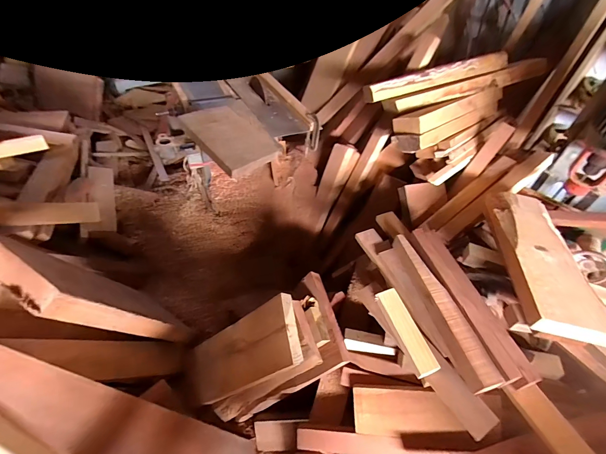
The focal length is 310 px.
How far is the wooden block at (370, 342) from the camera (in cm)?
92.6
